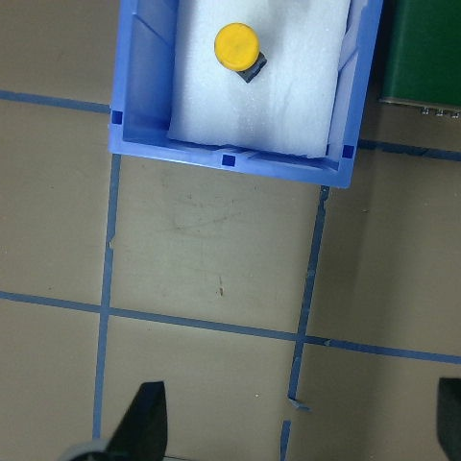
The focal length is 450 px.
[INFO] the white foam near <279, 112> separation from fingertips: 351 mm
[INFO] the yellow button near <236, 42> separation from fingertips: 310 mm
[INFO] the blue bin near <147, 28> separation from fingertips: 339 mm
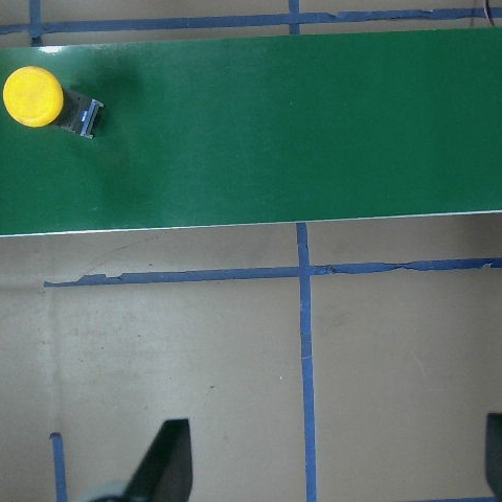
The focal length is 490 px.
[INFO] the yellow button near <32, 94> separation from fingertips: 314 mm
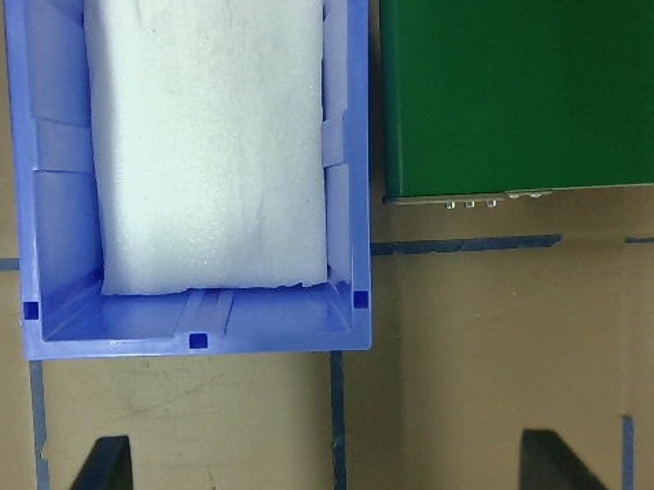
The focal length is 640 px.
[INFO] the white foam near <205, 24> separation from fingertips: 367 mm
